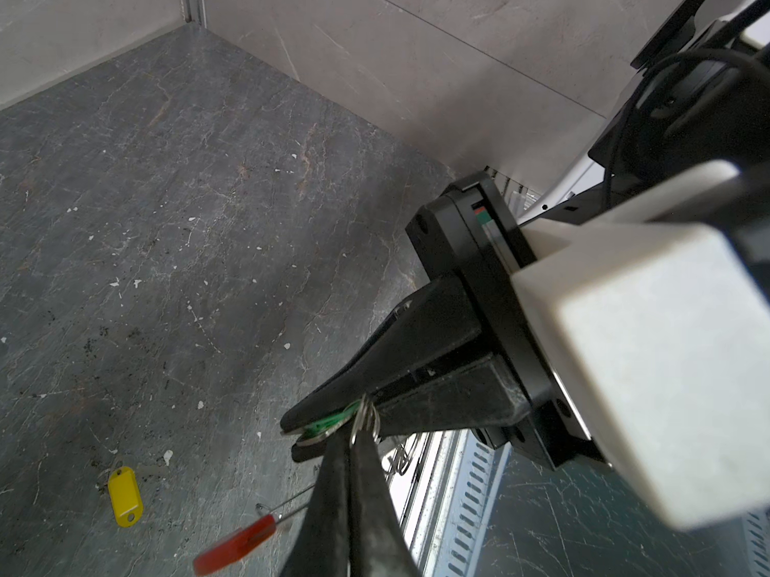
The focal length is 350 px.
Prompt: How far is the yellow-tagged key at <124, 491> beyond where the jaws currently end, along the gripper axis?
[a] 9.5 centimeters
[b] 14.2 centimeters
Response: [b] 14.2 centimeters

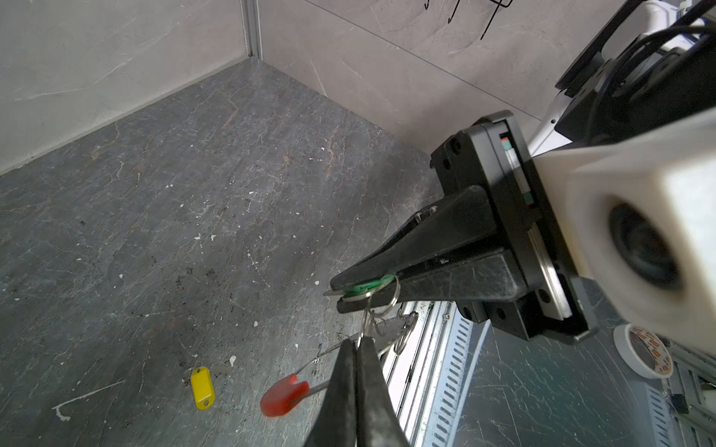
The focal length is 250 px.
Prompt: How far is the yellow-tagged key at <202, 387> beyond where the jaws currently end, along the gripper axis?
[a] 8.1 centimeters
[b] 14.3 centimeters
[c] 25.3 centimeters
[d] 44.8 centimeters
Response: [b] 14.3 centimeters

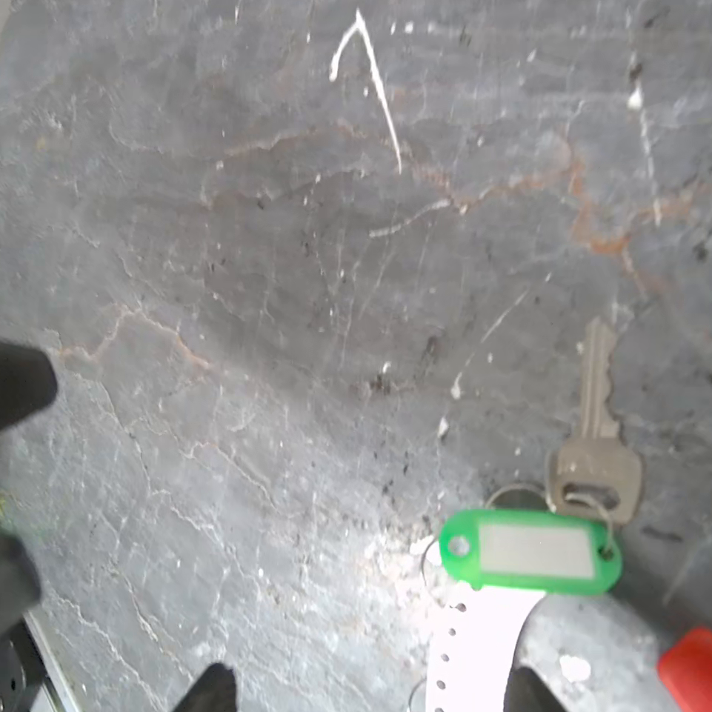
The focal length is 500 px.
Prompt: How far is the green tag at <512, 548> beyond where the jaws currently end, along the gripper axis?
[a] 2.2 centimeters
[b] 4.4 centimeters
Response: [b] 4.4 centimeters

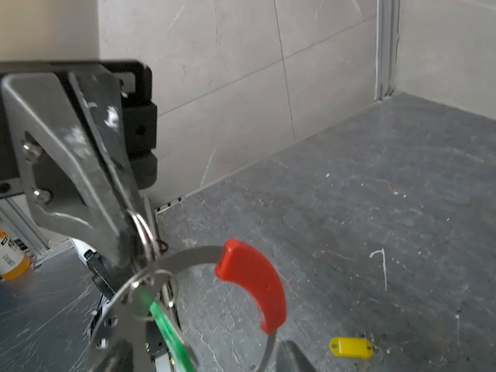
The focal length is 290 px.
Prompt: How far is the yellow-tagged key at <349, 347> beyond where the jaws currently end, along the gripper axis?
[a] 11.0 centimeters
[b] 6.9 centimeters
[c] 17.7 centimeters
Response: [c] 17.7 centimeters

